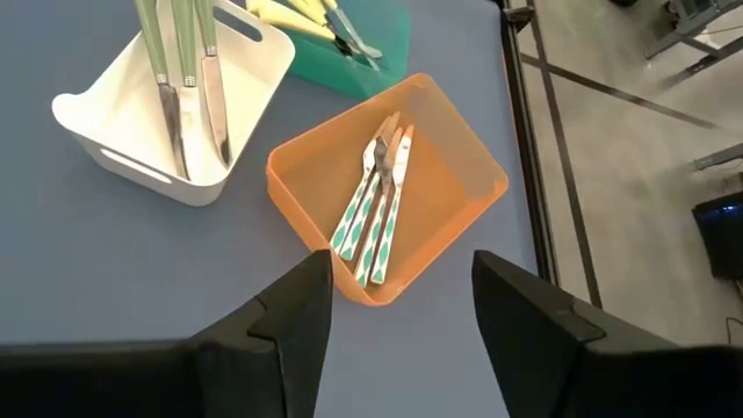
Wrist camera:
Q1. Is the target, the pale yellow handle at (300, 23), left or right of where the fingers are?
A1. left

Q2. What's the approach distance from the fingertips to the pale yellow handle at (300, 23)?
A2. 369 mm

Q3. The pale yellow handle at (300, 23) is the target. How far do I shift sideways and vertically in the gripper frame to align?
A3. 89 mm left, 99 mm up

